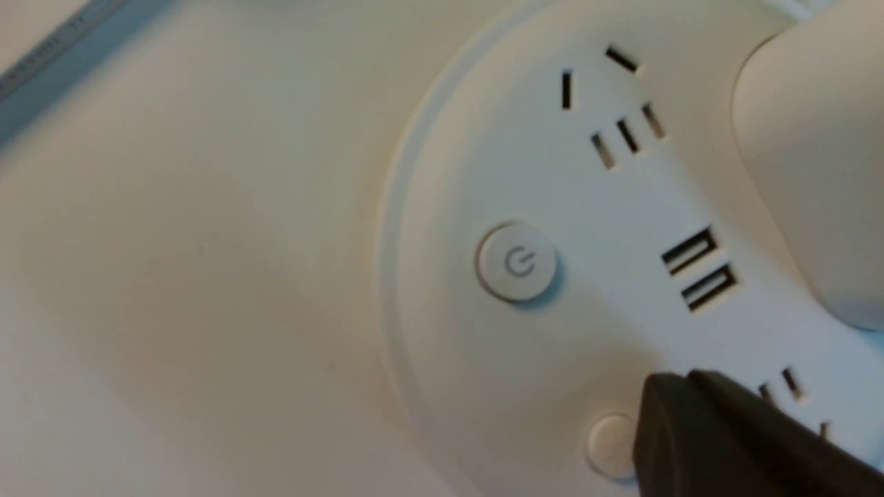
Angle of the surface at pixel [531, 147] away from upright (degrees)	88
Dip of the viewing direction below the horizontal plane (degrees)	80
